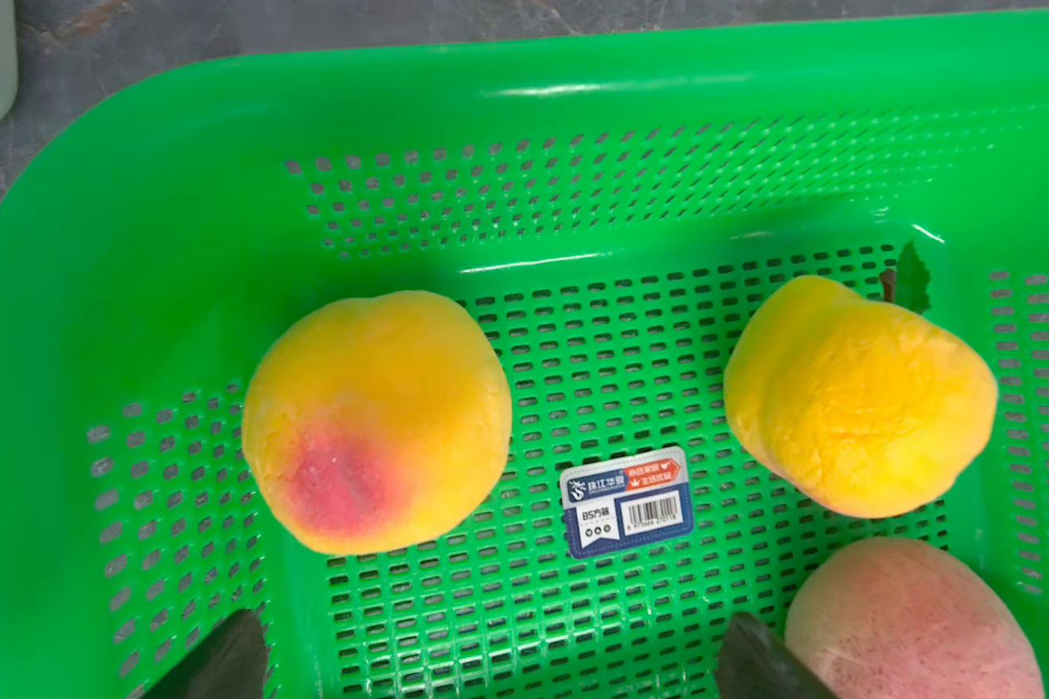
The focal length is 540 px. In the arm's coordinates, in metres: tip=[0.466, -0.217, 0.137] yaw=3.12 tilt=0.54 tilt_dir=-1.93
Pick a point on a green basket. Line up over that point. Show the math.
Green basket: pixel (603, 187)
Spot straight below the gripper: (445, 542)
Gap right in the image ~ 0.053 m
Gap up in the image ~ 0.099 m
Image right, in the arm's axes = (cos(yaw), sin(yaw)) = (cos(3.12), sin(3.12)) = (-1.000, 0.022)
Image up, in the arm's axes = (-sin(yaw), cos(yaw)) = (-0.022, -1.000)
Move = gap right * image right + gap up * image up = 0.053 * (-1.000, 0.022) + 0.099 * (-0.022, -1.000) = (-0.055, -0.098) m
Goal = tip + move = (0.466, -0.217) + (-0.055, -0.098) = (0.411, -0.315) m
Distance to move = sqrt((-0.055)**2 + (-0.098)**2) = 0.112 m
Lined up before moving (within 0.02 m)? 0.112 >= 0.02, so no
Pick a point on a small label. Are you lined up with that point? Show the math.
Small label: pixel (624, 497)
Spot straight below the gripper: (445, 542)
Gap right in the image ~ 0.081 m
Gap up in the image ~ -0.006 m, after correcting for the viewing angle (in raw pixels, the point is above the landing spot)
Image right, in the arm's axes = (cos(yaw), sin(yaw)) = (cos(3.12), sin(3.12)) = (-1.000, 0.022)
Image up, in the arm's axes = (-sin(yaw), cos(yaw)) = (-0.022, -1.000)
Move = gap right * image right + gap up * image up = 0.081 * (-1.000, 0.022) + (-0.006) * (-0.022, -1.000) = (-0.081, 0.008) m
Goal = tip + move = (0.466, -0.217) + (-0.081, 0.008) = (0.385, -0.209) m
Distance to move = sqrt((-0.081)**2 + 0.008**2) = 0.081 m
Lined up (within 0.02 m)? 0.081 >= 0.02, so no
